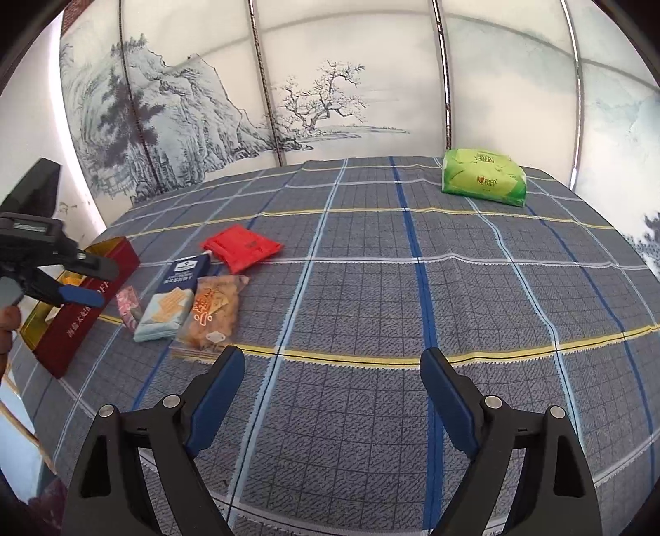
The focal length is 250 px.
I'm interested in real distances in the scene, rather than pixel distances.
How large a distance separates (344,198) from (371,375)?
0.276m

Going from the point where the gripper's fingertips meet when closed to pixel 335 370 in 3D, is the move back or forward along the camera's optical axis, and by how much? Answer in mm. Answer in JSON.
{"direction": "forward", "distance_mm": 25}

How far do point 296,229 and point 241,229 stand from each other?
0.071 meters

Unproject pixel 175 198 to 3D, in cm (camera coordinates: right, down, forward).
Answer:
(-41.5, -21.6, 56.4)

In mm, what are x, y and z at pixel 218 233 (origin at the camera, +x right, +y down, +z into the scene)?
(-148, -60, 310)

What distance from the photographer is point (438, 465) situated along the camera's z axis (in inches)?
3.82

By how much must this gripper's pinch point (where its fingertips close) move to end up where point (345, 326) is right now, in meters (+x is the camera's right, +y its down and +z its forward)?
(0.009, -0.003, 0.051)

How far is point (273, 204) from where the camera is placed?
1.239ft

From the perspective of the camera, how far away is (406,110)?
0.539m

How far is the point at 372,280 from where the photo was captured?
216 mm

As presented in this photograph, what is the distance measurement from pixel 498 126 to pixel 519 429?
760mm

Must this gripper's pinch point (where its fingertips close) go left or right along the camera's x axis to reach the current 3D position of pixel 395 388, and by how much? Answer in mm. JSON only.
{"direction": "right", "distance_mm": 37}

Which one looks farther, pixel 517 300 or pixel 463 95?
pixel 463 95

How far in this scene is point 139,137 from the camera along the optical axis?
0.611m

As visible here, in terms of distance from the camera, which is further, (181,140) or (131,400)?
(181,140)

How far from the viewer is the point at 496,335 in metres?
0.150

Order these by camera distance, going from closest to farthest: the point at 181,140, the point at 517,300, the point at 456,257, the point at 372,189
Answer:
the point at 517,300, the point at 456,257, the point at 372,189, the point at 181,140

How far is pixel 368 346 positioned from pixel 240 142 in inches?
29.40

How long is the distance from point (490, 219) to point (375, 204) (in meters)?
0.156

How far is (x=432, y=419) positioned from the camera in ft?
0.388

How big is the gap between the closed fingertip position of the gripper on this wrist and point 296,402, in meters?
0.045

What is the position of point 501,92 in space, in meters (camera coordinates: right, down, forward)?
(0.462, -0.505, 0.425)

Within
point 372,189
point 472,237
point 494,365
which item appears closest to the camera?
point 494,365

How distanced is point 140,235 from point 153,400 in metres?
0.415

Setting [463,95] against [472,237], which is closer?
[472,237]

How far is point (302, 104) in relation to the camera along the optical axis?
578mm

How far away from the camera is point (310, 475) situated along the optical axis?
0.104 m
